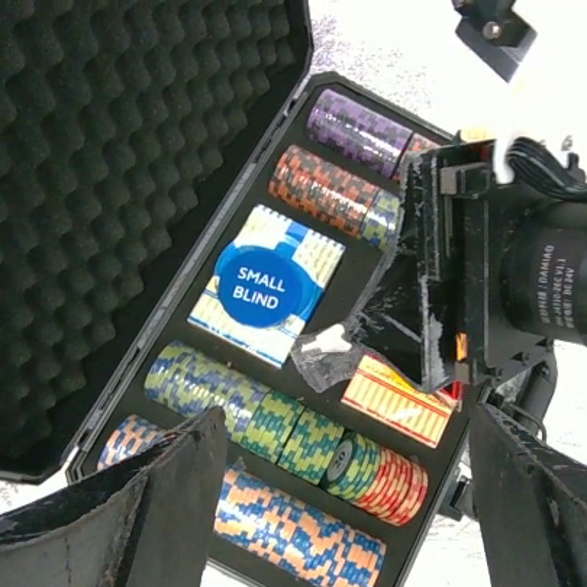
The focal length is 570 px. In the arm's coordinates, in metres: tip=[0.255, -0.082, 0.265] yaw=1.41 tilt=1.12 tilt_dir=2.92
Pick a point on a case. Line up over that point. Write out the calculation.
Case: at (81, 151)
Where the gripper would land: (304, 464)
Offset right in the picture: about -0.114 m
Offset up in the picture: about 0.139 m
Picture right, in the arm's axes = (cos(yaw), sin(yaw)) = (cos(1.41), sin(1.41)) = (0.160, 0.987)
Picture up, in the arm's axes = (-sin(yaw), cos(yaw)) = (-0.987, 0.160)
Move = offset right * picture right + offset up * picture up = -0.114 * (0.160, 0.987) + 0.139 * (-0.987, 0.160) = (-0.155, -0.090) m
Target = tip + move = (0.255, -0.082) + (-0.155, -0.090) = (0.100, -0.172) m
Length of the move = sqrt((-0.155)^2 + (-0.090)^2) = 0.179 m
Lined up already (within 0.02 m)? 0.179 >= 0.02, so no
